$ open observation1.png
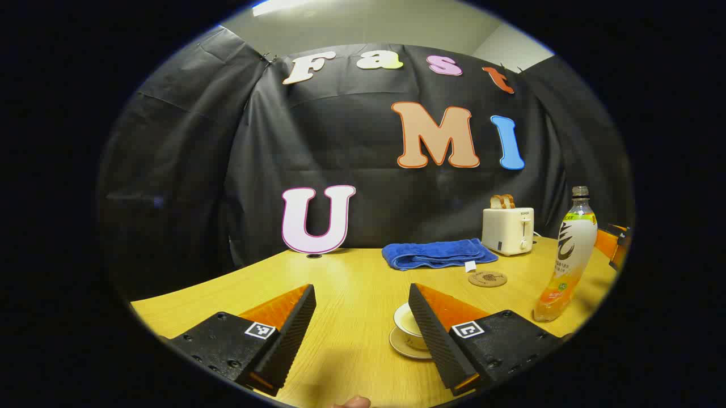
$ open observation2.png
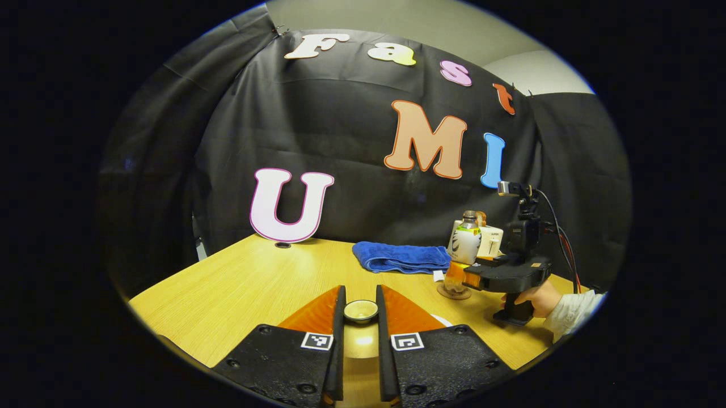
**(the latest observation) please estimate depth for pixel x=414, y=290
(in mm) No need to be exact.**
364 millimetres

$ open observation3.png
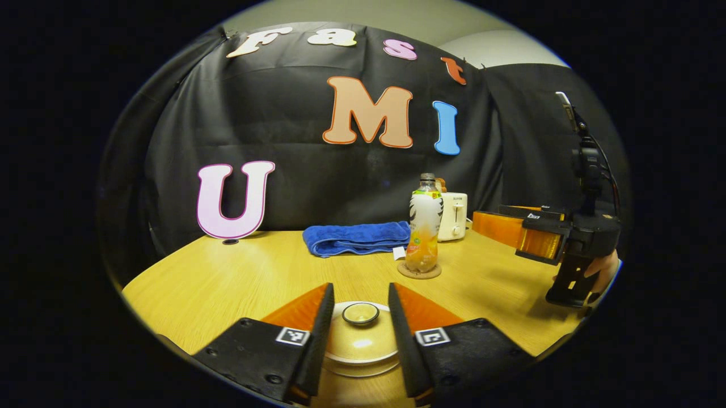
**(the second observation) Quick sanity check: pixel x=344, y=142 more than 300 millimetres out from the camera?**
yes

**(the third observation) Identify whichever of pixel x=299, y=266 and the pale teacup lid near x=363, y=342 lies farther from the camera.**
pixel x=299, y=266

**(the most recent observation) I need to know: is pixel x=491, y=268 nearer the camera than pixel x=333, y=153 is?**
yes

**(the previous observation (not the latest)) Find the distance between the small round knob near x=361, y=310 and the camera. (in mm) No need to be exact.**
112 millimetres

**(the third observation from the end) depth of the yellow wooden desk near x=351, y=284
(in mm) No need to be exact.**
360 millimetres

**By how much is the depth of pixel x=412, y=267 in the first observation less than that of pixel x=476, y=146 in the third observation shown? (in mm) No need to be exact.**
252 millimetres

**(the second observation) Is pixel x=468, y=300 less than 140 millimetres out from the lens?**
no

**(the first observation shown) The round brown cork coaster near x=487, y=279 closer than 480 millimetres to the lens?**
yes

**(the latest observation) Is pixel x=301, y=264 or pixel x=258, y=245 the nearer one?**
pixel x=301, y=264

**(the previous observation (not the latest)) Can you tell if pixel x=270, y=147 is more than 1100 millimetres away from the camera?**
no

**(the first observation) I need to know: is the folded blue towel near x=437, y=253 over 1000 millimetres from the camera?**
no

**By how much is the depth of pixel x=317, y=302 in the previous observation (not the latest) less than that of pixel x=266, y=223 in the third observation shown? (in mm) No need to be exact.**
463 millimetres

